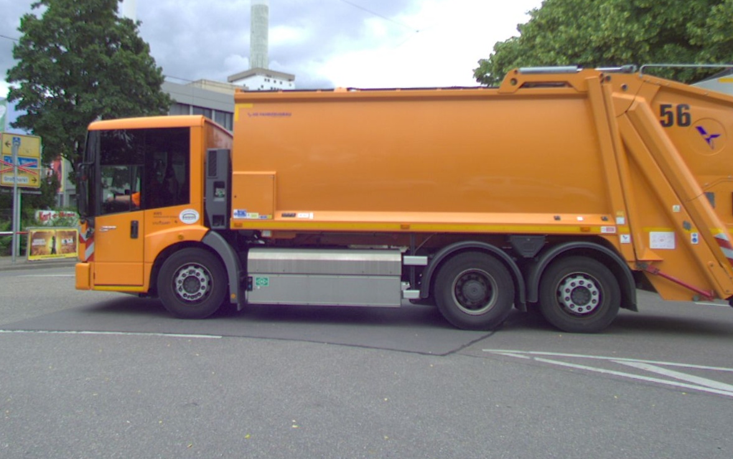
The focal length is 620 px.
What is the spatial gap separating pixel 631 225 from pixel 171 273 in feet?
19.9

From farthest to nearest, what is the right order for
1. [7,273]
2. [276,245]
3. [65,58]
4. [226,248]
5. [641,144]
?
[65,58], [7,273], [276,245], [226,248], [641,144]

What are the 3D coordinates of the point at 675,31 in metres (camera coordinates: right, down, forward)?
(7.61, -4.84, 16.39)

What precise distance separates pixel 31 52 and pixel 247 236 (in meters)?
19.2

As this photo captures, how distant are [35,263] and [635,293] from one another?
15.5 metres

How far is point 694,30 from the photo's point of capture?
14.9 meters

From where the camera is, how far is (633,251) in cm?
864

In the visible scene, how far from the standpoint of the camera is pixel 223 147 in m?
8.51

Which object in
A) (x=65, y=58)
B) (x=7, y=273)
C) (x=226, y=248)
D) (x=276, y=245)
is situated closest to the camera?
(x=226, y=248)

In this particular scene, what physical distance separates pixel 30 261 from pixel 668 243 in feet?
51.6

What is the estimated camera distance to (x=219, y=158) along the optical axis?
8.44m

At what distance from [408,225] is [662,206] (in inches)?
123

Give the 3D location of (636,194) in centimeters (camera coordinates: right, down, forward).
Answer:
(336, -45, 838)

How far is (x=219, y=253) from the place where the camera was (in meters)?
8.46

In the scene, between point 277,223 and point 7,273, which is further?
point 7,273

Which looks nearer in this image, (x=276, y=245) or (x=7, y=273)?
(x=276, y=245)

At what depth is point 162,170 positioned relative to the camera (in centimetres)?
1070

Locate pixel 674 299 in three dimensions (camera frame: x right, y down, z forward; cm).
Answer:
(375, 82, 835)

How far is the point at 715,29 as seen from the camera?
47.2 feet

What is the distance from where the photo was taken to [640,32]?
15.4 m

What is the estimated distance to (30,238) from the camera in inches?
809

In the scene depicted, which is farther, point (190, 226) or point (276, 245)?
point (276, 245)

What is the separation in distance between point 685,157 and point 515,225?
2210mm
